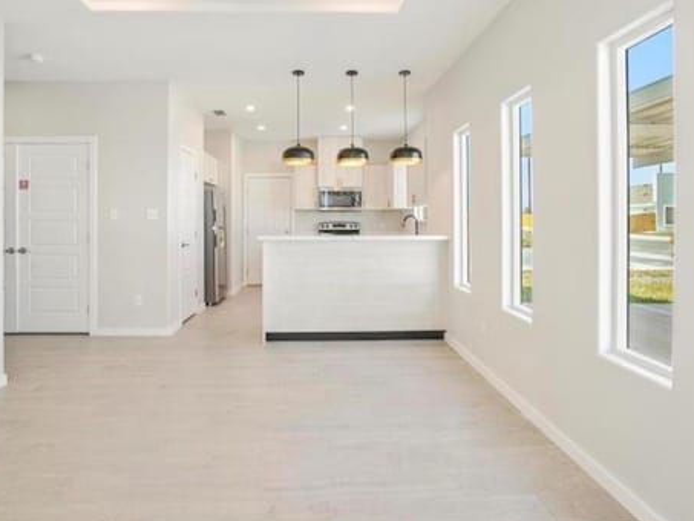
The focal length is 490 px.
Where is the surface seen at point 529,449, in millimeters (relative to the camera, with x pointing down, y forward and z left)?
(979, 2651, -942)

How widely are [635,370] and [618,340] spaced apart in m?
0.23

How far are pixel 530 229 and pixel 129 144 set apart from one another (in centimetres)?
410

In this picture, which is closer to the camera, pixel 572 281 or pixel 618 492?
pixel 618 492

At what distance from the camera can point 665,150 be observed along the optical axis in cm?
206

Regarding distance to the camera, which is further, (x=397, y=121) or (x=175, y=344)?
(x=397, y=121)

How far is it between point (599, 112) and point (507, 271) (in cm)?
147

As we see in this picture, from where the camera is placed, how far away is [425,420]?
300cm

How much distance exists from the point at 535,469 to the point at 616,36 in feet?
6.63

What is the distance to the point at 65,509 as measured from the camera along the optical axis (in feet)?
6.71

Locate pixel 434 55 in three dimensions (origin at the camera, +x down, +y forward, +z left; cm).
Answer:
(-182, 437, -77)

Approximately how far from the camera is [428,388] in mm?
3580

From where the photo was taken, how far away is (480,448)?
8.70 ft

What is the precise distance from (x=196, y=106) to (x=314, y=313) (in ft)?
10.9

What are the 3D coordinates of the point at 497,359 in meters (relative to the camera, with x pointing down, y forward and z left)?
(0.71, 3.64, -1.08)

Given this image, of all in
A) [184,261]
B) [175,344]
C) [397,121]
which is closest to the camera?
[175,344]

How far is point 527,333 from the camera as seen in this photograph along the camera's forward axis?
3.13m

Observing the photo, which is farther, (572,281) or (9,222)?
(9,222)

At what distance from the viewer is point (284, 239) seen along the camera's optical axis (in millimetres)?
4897

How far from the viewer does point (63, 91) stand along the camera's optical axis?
5.01m

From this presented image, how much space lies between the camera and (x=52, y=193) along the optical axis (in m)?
5.08

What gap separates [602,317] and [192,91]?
196 inches

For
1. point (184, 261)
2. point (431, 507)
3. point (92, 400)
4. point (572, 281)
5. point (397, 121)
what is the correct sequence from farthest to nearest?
point (397, 121) → point (184, 261) → point (92, 400) → point (572, 281) → point (431, 507)
